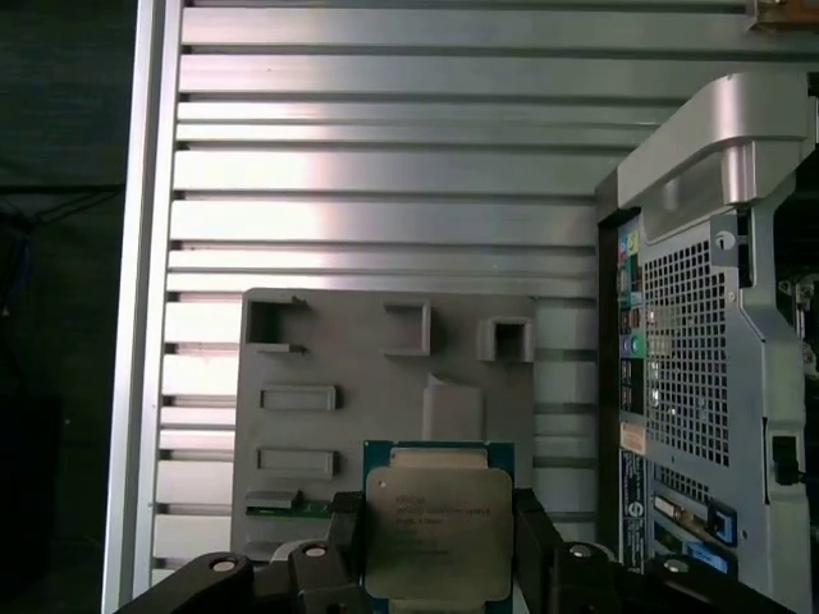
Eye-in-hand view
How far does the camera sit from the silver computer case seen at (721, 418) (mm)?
240 mm.

